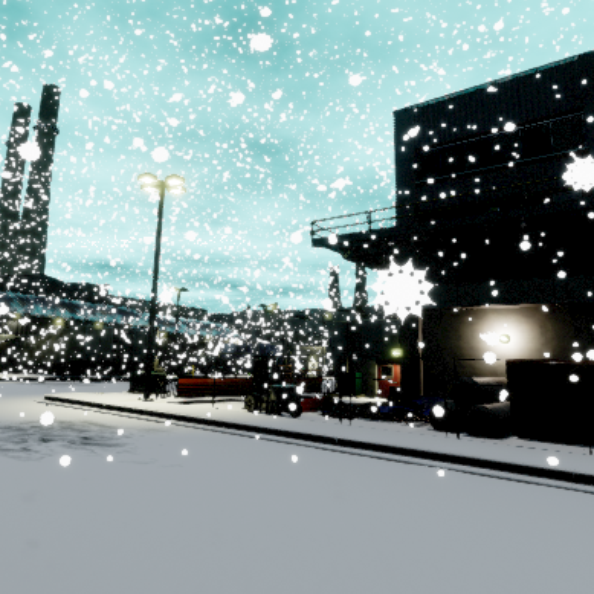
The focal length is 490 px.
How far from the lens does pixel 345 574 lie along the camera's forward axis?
16.9 ft

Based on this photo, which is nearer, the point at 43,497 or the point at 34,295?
the point at 43,497

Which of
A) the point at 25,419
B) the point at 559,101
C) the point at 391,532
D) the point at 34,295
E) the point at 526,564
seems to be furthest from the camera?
the point at 34,295

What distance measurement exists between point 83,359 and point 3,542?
35617mm

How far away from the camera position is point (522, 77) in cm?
2262

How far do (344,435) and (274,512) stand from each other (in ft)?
20.5

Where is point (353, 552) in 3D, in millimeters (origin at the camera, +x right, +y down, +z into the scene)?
(579, 2817, 5793)

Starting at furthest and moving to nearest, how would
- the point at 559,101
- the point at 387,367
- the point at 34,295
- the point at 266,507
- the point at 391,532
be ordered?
the point at 34,295 → the point at 387,367 → the point at 559,101 → the point at 266,507 → the point at 391,532

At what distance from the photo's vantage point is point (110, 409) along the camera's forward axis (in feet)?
59.3

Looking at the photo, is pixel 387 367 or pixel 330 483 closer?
pixel 330 483

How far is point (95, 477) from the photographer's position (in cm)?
831

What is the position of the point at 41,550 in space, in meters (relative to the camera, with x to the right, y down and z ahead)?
(-2.71, 2.66, 5.06)

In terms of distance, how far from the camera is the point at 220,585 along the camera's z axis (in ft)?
15.3

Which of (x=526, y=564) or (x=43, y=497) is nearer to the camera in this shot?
(x=526, y=564)

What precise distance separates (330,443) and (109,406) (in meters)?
9.52

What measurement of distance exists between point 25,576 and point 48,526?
4.67ft

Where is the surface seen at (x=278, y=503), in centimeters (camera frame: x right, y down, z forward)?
(-33, 303, 753)

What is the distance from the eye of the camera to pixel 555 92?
71.7 feet

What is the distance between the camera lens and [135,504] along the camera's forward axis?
6919 millimetres

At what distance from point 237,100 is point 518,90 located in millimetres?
22122

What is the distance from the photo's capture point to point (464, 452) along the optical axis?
37.5ft

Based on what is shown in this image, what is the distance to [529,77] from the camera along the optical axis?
22493 mm

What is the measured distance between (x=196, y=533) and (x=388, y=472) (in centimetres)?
532
